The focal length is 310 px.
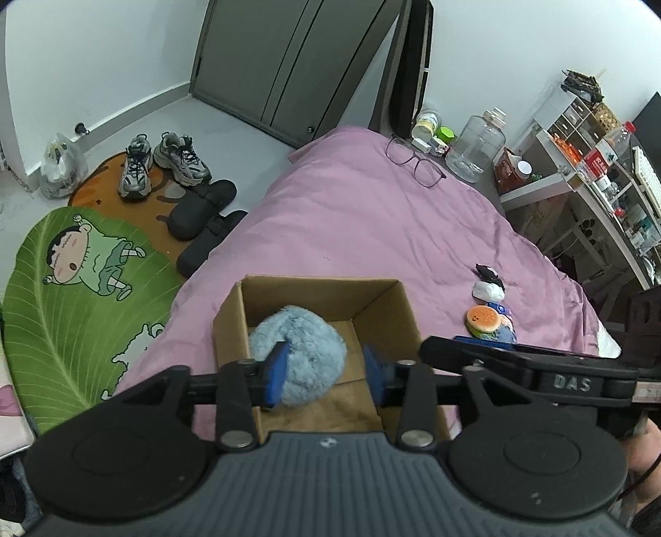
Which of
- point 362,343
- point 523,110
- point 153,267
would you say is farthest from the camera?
point 523,110

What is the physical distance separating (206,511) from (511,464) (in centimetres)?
5.8

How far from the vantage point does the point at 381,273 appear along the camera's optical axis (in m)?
0.412

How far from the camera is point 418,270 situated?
17.41 inches

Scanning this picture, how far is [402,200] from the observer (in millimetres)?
505

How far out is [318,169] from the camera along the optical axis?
47.8 cm

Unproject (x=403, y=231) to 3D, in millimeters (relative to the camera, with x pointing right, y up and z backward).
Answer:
(121, 70, -474)

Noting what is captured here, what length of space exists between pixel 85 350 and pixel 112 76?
939 millimetres

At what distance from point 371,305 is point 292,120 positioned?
114.8 centimetres

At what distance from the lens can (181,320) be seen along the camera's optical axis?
0.284 metres

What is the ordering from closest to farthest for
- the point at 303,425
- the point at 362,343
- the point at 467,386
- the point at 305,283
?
the point at 467,386 < the point at 305,283 < the point at 303,425 < the point at 362,343

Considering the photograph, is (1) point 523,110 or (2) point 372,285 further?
(1) point 523,110

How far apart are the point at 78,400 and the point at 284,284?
25.95 inches

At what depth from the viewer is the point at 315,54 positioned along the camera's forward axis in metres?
0.961

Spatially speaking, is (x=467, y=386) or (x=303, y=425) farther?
(x=303, y=425)

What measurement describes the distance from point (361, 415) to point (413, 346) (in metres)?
0.097

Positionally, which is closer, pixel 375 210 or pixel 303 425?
pixel 303 425

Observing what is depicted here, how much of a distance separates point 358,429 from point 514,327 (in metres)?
0.342

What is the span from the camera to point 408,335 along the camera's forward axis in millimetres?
271

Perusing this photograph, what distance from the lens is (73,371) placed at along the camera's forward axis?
1.692 feet

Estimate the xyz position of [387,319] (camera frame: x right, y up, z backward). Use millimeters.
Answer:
(59, -43, -295)

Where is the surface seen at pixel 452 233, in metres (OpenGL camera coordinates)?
(0.228, 0.076, -0.525)

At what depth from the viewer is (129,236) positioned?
75.8cm
